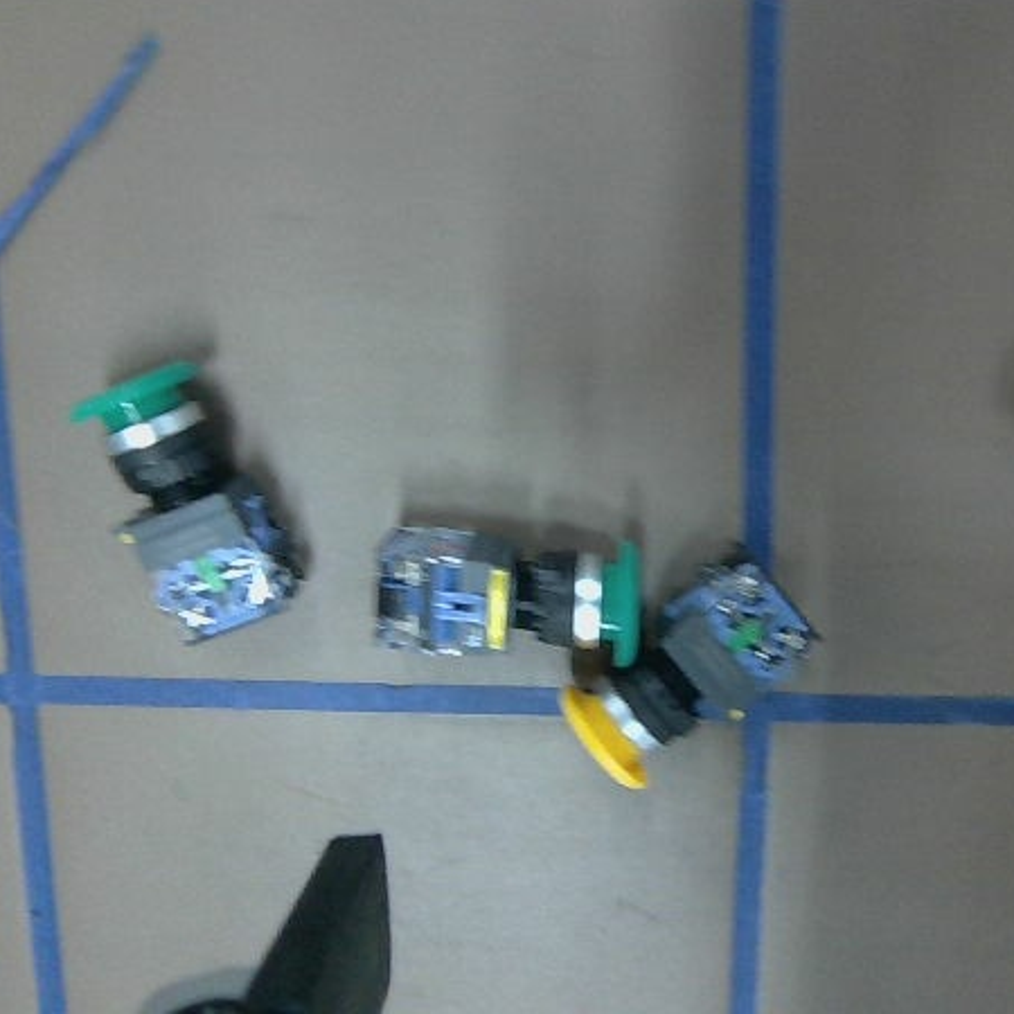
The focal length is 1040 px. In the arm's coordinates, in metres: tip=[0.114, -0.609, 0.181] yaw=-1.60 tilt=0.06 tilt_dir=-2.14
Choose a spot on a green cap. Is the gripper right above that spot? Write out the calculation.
Green cap: pixel (147, 395)
Going straight down, the gripper lands at: (636, 598)
Error right in the picture ≈ -0.138 m
Error up in the picture ≈ 0.063 m
Picture right, in the arm's axes = (cos(yaw), sin(yaw)) = (cos(-1.60), sin(-1.60)) = (-0.029, -1.000)
Picture up, in the arm's axes = (-sin(yaw), cos(yaw)) = (1.000, -0.029)
Move = error right × picture right + error up × picture up = -0.138 × (-0.029, -1.000) + 0.063 × (1.000, -0.029) = (0.067, 0.136) m
Goal = tip + move = (0.114, -0.609) + (0.067, 0.136) = (0.181, -0.473) m
Length of the move = √(0.067² + 0.136²) = 0.152 m
Lined up (within 0.02 m)? 0.152 ≥ 0.02, so no
